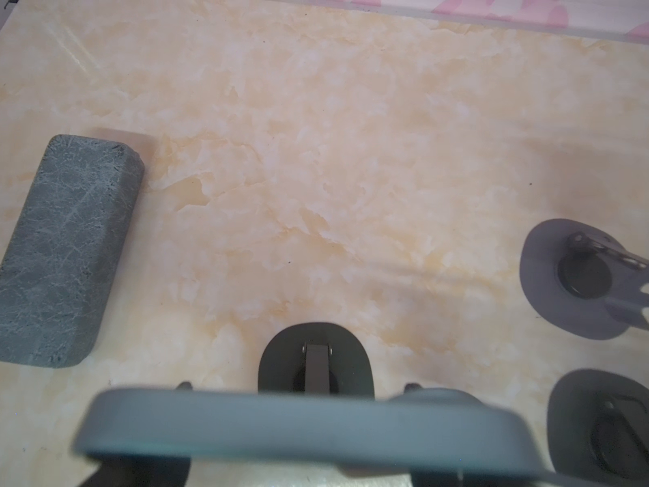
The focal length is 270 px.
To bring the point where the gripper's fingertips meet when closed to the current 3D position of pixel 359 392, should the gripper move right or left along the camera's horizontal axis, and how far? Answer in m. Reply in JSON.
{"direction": "right", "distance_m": 0.034}

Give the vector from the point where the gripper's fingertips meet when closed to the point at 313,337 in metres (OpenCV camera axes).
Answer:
(0.002, 0.014, 0.109)

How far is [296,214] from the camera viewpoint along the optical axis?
228mm

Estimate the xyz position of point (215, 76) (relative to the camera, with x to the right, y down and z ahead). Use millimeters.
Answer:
(-109, -155, 261)

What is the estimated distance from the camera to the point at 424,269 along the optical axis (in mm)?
223

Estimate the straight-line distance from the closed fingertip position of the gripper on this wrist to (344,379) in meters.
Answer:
0.12

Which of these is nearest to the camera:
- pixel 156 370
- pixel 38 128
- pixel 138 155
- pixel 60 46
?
pixel 156 370

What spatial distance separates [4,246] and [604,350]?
477 millimetres

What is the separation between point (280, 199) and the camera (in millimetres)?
231

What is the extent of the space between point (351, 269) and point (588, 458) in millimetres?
189

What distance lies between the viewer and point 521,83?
0.27 m

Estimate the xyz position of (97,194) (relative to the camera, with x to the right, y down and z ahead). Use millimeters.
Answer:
(-172, -34, 189)

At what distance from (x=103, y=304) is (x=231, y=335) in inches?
4.03

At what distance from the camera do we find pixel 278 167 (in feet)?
0.78

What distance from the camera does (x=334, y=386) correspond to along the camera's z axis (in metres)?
0.19

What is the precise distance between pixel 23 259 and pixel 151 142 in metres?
0.13

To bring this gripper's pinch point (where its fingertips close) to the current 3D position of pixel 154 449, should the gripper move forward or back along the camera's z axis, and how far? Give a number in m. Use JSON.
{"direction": "back", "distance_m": 0.052}

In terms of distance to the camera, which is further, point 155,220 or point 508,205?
point 508,205

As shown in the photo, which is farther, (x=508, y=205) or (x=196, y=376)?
(x=508, y=205)

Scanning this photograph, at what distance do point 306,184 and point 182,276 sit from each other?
0.410ft

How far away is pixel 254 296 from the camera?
20.9 centimetres

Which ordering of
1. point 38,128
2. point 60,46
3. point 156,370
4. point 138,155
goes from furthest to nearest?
point 60,46, point 38,128, point 138,155, point 156,370

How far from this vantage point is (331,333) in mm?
204

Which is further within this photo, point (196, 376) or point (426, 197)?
point (426, 197)

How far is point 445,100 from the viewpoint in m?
0.27

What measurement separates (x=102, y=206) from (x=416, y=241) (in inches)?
9.59

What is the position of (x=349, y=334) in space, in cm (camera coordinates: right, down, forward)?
(1.7, 6.3, 20.6)
